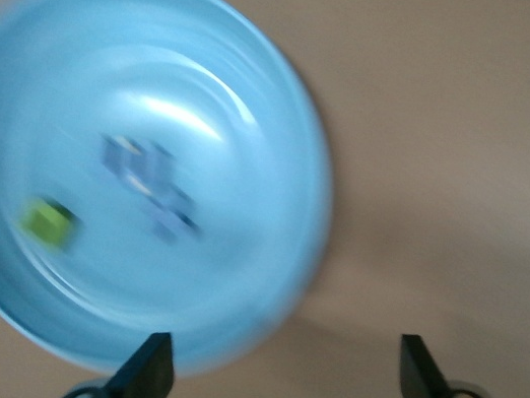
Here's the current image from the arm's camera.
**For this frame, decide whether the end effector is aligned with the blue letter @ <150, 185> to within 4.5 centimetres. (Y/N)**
N

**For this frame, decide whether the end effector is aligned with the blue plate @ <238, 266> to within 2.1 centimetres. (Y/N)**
N

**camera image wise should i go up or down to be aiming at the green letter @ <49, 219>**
Up

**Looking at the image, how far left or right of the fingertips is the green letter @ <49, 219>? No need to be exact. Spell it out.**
Thirteen centimetres left

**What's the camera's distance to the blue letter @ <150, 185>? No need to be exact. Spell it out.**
Twenty-one centimetres

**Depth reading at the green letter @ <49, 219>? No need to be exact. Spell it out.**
Twenty-two centimetres

